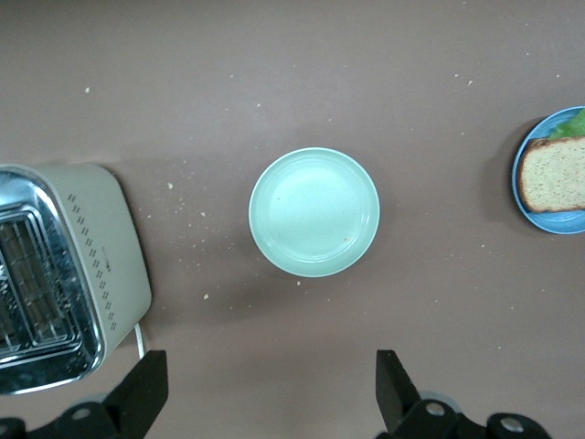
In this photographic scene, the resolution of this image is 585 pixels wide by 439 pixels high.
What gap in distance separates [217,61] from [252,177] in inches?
6.92

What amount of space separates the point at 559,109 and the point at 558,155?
0.085 meters

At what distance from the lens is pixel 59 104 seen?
0.512 metres

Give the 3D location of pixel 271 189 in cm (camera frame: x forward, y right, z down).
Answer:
(54.3, -3.6, -5.1)

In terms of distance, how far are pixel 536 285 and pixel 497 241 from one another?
11.0 cm

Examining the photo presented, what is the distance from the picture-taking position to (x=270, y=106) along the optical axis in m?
0.530

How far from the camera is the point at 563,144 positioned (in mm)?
528

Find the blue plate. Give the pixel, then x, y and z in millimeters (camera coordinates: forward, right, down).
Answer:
[550, 220], at (573, 416, -4)

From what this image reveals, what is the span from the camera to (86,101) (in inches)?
20.21

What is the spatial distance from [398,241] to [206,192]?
31.7 centimetres

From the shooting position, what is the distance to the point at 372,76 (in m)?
0.531

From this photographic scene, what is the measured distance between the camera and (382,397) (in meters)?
0.139

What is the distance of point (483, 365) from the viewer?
62.7cm

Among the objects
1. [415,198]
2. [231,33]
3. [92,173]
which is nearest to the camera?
[92,173]

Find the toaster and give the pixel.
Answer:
(55, 274)

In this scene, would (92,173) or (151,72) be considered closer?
(92,173)

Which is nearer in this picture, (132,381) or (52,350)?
(132,381)

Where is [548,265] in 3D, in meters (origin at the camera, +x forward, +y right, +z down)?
(0.601, 0.434, 0.073)

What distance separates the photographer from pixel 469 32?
52.7 centimetres
